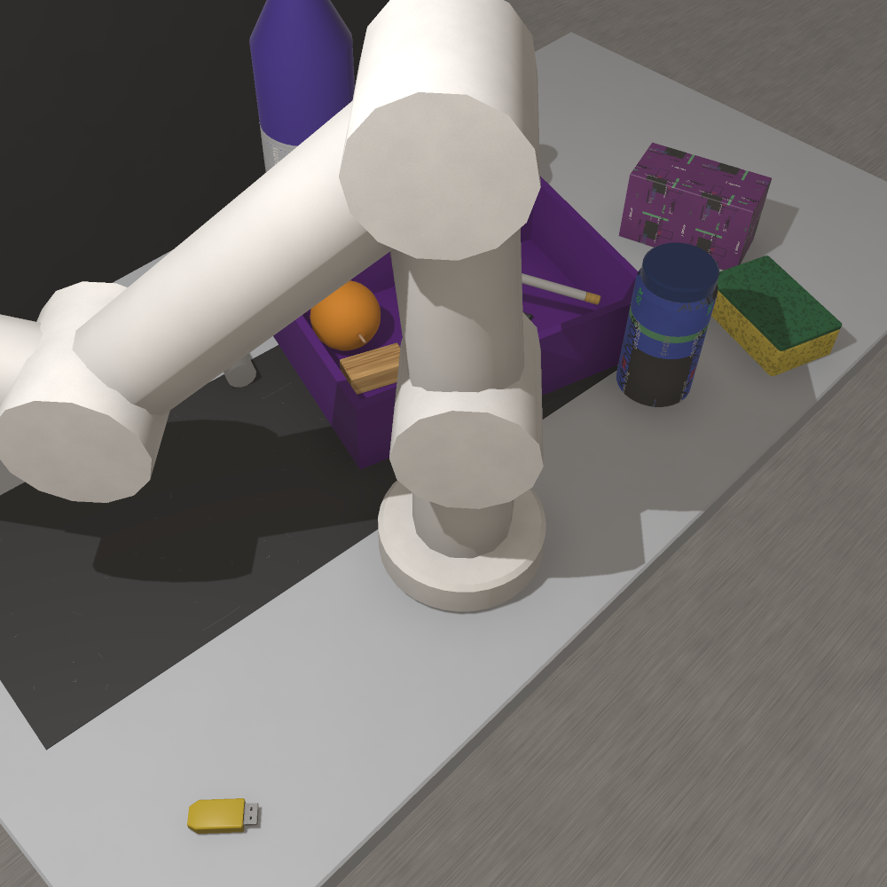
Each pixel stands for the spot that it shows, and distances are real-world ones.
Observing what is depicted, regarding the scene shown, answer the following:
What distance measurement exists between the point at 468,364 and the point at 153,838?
37.3cm

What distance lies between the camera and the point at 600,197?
1161mm

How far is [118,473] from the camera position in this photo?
2.246ft

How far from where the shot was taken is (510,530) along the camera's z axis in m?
0.822

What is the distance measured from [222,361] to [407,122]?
20.8 centimetres

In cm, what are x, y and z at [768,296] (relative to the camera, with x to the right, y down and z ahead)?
(30.6, -13.8, 100.1)

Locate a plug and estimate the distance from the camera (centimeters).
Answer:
(222, 815), 69.8 centimeters

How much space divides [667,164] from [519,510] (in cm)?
44.1

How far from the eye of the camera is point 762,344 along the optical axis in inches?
38.55

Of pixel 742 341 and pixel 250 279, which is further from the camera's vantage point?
pixel 742 341

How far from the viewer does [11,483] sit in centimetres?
88.7

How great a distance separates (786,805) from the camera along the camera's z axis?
52.67 inches

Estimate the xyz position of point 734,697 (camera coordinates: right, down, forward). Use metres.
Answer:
(0.393, 0.343, 1.434)

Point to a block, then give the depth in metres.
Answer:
(372,368), 0.947 metres

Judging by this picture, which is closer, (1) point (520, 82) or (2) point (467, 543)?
(1) point (520, 82)

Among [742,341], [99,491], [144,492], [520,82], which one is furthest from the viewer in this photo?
[742,341]

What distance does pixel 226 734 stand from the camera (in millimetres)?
746

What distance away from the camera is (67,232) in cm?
122.9

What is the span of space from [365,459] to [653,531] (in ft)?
0.808
